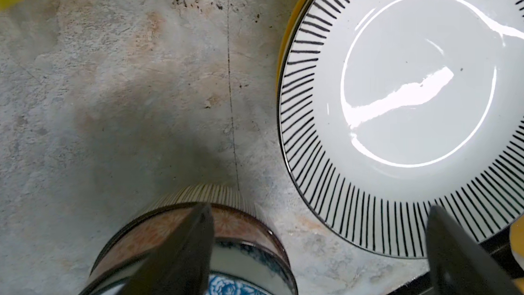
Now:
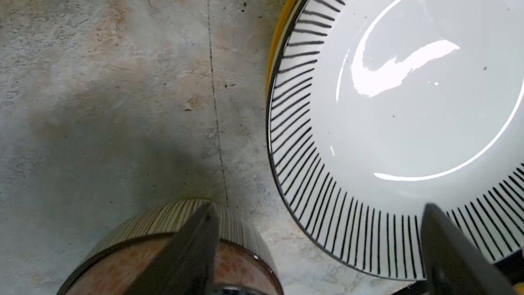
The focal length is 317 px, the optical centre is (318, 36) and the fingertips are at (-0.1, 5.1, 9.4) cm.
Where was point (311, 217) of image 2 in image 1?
[314, 194]
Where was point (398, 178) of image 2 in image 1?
[391, 165]
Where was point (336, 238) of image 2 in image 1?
[336, 215]
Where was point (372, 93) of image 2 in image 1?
[366, 90]
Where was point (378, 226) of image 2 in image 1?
[373, 209]
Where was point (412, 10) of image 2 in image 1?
[395, 17]
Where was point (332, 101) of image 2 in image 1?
[331, 95]
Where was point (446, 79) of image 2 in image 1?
[429, 78]
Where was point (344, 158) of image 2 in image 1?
[343, 147]
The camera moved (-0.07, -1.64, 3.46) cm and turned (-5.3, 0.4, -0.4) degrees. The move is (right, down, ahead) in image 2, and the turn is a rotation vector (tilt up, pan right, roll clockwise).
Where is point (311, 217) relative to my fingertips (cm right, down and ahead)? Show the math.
Match in image 1: (314, 194)
Lens distortion: small
Corrected for the turn = (314, 194) rotated by (5.3, -0.4, 0.4) degrees = (311, 159)
Disparity in y = 159 - 217 = -58 px
Pixels from centre = 159 - 36 = 123 px
Depth = (focal length × move down - pixels from centre × move ahead) / disparity = (317 × (-1.64) - 123 × 3.46) / (-58) = (-519.88 - 425.58) / (-58) = -945.46 / (-58) = 16.3 cm
Right of the camera ≈ -0.3 cm
Down from the camera ≈ 8.6 cm
Offset = (right, down, depth) - fingertips = (-0.3, 8.6, 16.3) - (-0.1, 5.1, 9.4) = (-0.2, 3.5, 6.9) cm
Would the fingertips close on that exact spot? no
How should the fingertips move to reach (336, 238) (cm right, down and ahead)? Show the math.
Match in image 1: (336, 215)
Lens distortion: small
Corrected for the turn = (336, 215) rotated by (5.3, -0.4, 0.4) degrees = (332, 178)
Disparity in y = 178 - 238 = -60 px
Pixels from centre = 178 - 36 = 142 px
Depth = (focal length × move down - pixels from centre × move ahead) / disparity = (317 × (-1.64) - 142 × 3.46) / (-60) = (-519.88 - 491.32) / (-60) = -1011.2 / (-60) = 16.9 cm
Right of the camera ≈ 1.0 cm
Down from the camera ≈ 10.1 cm
Offset = (right, down, depth) - fingertips = (1.0, 10.1, 16.9) - (-0.1, 5.1, 9.4) = (1.1, 5.0, 7.5) cm
Would the fingertips close on that exact spot? no
